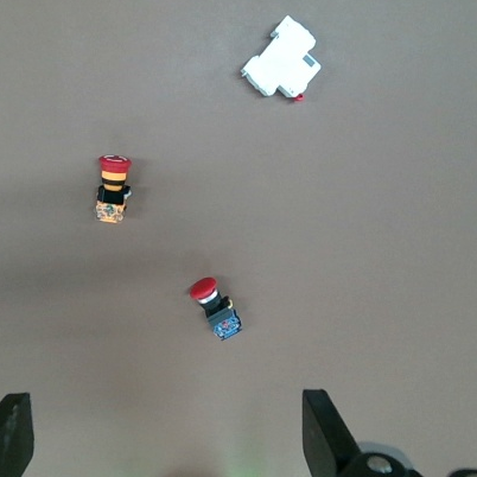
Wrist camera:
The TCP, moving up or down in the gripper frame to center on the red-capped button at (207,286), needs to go 5.8 centimeters down.
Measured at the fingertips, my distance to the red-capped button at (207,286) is 42.1 centimeters.
